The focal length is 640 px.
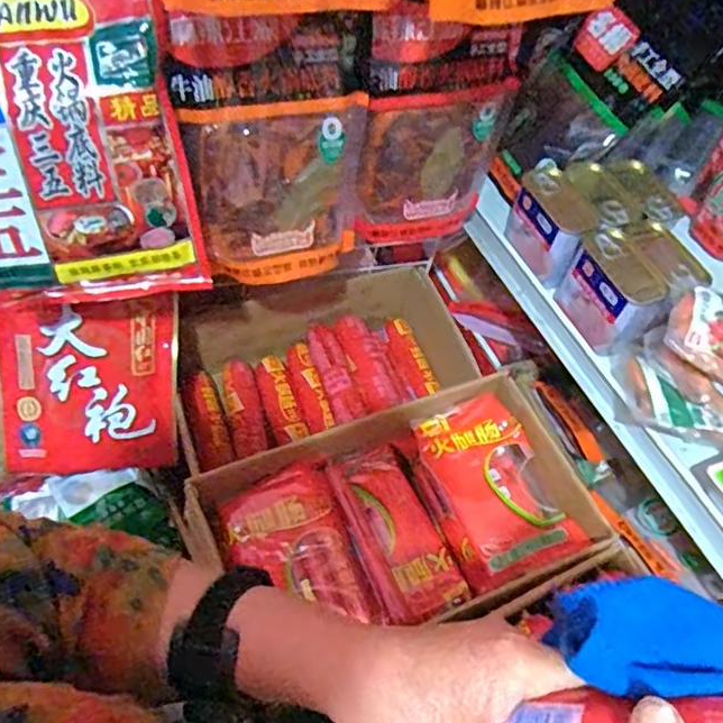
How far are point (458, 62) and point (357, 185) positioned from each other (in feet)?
0.47

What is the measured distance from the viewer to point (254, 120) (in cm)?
51.9

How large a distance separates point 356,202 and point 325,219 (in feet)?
0.20

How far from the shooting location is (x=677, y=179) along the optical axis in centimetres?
79.2

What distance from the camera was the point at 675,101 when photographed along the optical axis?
685 mm

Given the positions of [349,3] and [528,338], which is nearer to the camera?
[349,3]

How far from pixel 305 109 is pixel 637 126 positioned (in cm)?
38.5

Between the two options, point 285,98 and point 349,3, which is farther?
point 285,98

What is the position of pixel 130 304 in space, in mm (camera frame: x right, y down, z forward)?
(-228, -56, 628)

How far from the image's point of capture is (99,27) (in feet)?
1.44

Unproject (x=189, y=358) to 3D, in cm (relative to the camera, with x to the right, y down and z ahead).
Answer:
(-21.0, -0.3, 77.8)

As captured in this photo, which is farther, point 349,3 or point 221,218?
point 221,218

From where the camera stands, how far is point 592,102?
2.362 feet

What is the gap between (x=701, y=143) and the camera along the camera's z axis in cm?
75.8

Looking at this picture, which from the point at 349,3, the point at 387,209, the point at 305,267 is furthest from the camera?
the point at 387,209

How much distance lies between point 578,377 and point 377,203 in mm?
282

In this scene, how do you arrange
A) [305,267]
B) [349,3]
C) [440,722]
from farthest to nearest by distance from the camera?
[305,267] → [349,3] → [440,722]

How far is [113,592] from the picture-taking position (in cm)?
32.2

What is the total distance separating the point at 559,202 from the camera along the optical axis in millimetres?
673

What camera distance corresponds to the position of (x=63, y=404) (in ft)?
2.10

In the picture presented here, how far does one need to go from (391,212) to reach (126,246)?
281 mm

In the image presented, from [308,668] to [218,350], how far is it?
1.787 ft

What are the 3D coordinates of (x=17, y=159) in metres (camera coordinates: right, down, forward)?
(-0.244, -0.143, 0.449)
